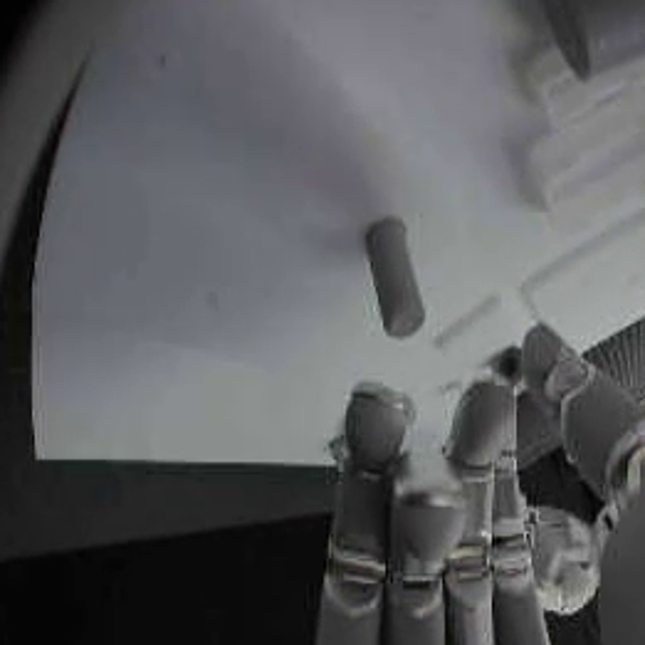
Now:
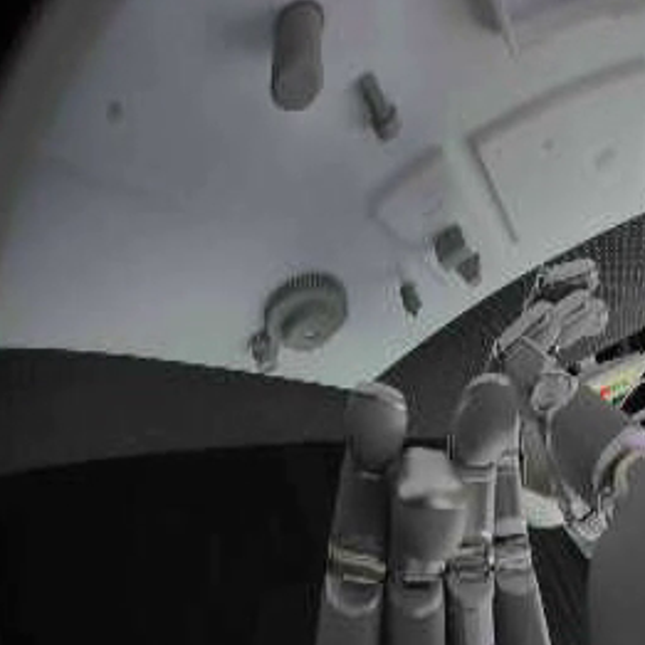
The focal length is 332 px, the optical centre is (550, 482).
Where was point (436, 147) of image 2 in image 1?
[494, 297]
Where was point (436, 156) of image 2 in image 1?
[493, 305]
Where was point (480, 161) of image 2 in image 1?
[530, 301]
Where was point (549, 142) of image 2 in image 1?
[587, 277]
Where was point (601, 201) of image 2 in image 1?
[630, 305]
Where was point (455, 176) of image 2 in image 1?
[509, 314]
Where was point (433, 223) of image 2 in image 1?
[489, 348]
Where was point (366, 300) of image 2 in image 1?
[429, 406]
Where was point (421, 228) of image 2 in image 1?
[479, 353]
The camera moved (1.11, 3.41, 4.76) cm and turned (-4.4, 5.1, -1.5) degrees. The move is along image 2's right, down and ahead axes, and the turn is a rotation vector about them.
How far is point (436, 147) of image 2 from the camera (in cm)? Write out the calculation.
Match in image 1: (494, 297)
Lens distortion: too large to triangulate
Estimated depth ≈ 13.5 cm
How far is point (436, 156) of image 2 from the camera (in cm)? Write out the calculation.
Match in image 1: (493, 305)
Lens distortion: too large to triangulate
Estimated depth ≈ 14.1 cm
